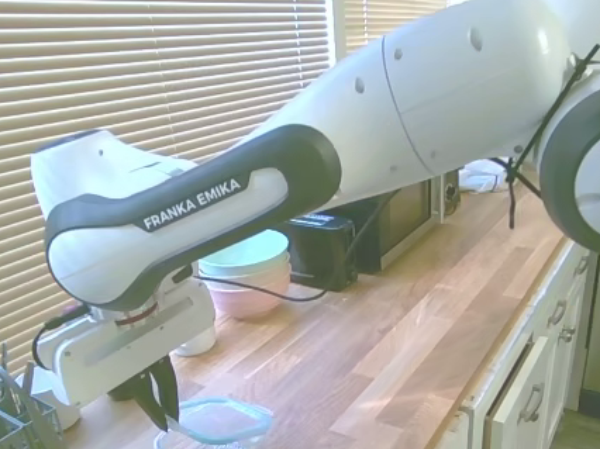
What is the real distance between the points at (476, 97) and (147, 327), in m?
0.432
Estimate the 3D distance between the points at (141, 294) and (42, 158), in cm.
17.3
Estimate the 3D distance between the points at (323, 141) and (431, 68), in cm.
8.5
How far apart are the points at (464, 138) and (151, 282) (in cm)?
25.8
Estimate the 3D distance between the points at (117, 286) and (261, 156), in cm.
15.8
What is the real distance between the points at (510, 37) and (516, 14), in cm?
1.5
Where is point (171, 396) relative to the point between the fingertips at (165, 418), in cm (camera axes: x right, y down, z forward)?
1.2, -3.1, -1.5
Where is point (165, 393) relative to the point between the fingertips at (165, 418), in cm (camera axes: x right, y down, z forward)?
0.7, -3.5, -2.3
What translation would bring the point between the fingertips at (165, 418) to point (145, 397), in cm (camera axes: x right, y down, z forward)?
-1.0, -3.3, -4.1
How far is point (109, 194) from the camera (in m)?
0.440
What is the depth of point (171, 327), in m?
0.643
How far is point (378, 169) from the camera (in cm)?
39.8
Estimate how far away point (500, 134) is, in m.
0.382
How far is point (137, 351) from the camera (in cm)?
61.4
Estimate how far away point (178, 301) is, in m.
0.647
